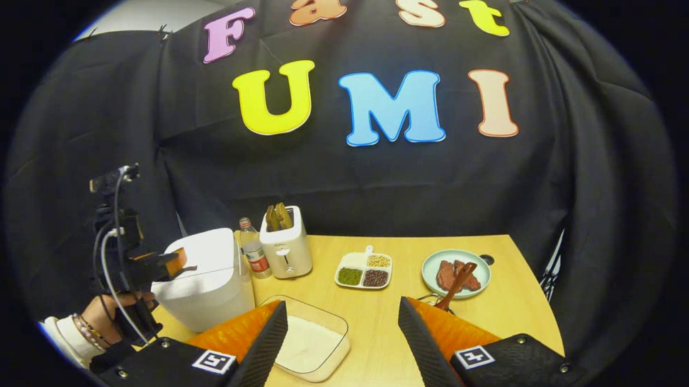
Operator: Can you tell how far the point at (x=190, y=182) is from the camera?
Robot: ~824 mm.
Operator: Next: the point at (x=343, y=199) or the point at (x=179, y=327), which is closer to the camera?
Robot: The point at (x=179, y=327).
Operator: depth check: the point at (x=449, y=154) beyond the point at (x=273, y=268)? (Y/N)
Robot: Y.
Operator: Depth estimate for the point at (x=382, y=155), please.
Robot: ~749 mm.
